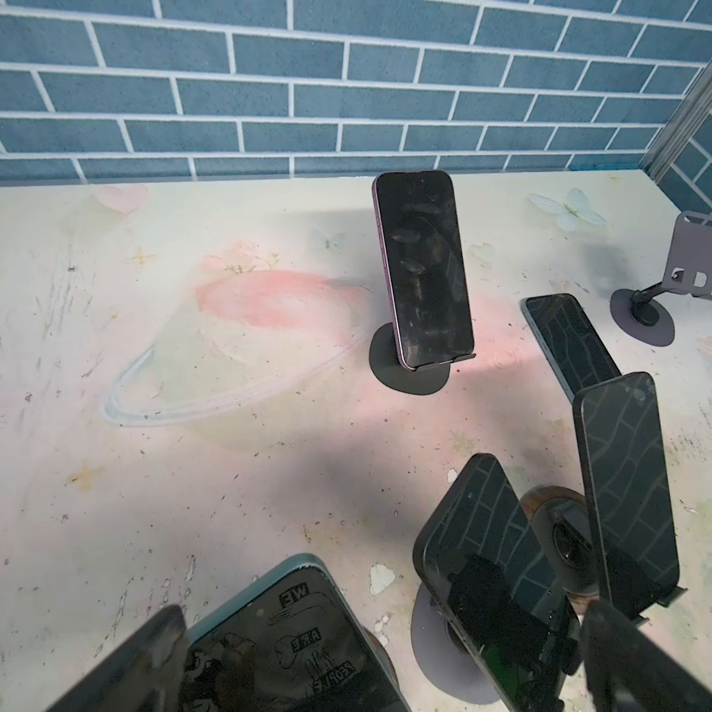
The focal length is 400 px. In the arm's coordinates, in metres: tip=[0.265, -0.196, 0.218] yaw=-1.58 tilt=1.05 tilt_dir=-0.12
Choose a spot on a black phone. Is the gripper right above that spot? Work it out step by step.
Black phone: pixel (615, 406)
Where the gripper would land: (336, 641)
Error right in the image ≈ 0.174 m
Error up in the image ≈ 0.122 m
Image right, in the arm's axes = (cos(yaw), sin(yaw)) = (cos(-1.58), sin(-1.58)) = (-0.009, -1.000)
Image up, in the arm's axes = (-sin(yaw), cos(yaw)) = (1.000, -0.009)
Move = error right × image right + error up × image up = 0.174 × (-0.009, -1.000) + 0.122 × (1.000, -0.009) = (0.120, -0.175) m
Goal = tip + move = (0.265, -0.196) + (0.120, -0.175) = (0.385, -0.371) m
Length of the move = √(0.120² + (-0.175)²) = 0.212 m
Lined up (within 0.02 m)? 0.212 ≥ 0.02, so no
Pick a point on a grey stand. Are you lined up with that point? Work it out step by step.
Grey stand: pixel (421, 381)
Where the gripper would land: (336, 641)
Error right in the image ≈ 0.084 m
Error up in the image ≈ 0.209 m
Image right, in the arm's axes = (cos(yaw), sin(yaw)) = (cos(-1.58), sin(-1.58)) = (-0.009, -1.000)
Image up, in the arm's axes = (-sin(yaw), cos(yaw)) = (1.000, -0.009)
Move = error right × image right + error up × image up = 0.084 × (-0.009, -1.000) + 0.209 × (1.000, -0.009) = (0.208, -0.086) m
Goal = tip + move = (0.265, -0.196) + (0.208, -0.086) = (0.473, -0.282) m
Length of the move = √(0.208² + (-0.086)²) = 0.225 m
Lined up (within 0.02 m)? 0.225 ≥ 0.02, so no
